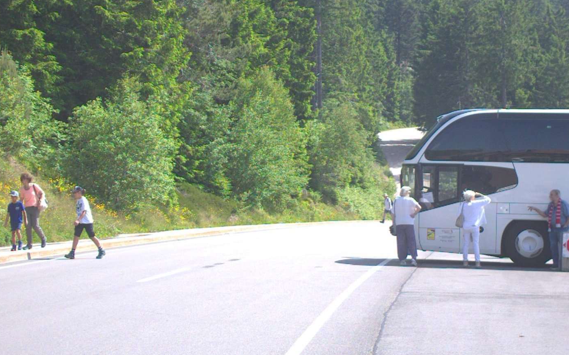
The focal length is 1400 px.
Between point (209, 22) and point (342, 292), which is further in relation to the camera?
point (209, 22)

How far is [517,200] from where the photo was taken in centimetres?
3010

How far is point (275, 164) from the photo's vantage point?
69525 millimetres

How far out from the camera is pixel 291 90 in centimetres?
7544

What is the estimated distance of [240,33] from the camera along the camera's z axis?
2766 inches

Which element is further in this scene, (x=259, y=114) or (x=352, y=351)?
(x=259, y=114)

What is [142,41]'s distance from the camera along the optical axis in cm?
5585

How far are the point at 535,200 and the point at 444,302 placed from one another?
11107 mm

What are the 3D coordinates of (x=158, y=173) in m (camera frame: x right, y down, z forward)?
(-4.40, -0.12, 48.73)

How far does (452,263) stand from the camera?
30.1 m

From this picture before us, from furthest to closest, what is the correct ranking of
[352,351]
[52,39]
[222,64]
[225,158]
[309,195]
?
[309,195]
[222,64]
[225,158]
[52,39]
[352,351]

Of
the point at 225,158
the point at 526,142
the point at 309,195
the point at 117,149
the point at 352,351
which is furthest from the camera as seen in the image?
the point at 309,195

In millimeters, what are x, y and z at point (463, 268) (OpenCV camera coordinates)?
(3623, 1836, 28418)

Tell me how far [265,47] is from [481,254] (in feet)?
163

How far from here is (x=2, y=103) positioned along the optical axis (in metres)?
42.0

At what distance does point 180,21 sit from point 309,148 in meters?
19.2

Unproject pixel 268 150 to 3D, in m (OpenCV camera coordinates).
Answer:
(-0.81, -1.35, 69.78)

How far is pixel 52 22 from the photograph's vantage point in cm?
5540

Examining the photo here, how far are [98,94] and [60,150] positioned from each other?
8.15 m

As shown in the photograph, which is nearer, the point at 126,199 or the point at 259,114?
the point at 126,199

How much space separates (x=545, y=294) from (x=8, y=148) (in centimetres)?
2499

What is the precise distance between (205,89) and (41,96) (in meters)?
11.8

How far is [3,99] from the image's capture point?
140 ft
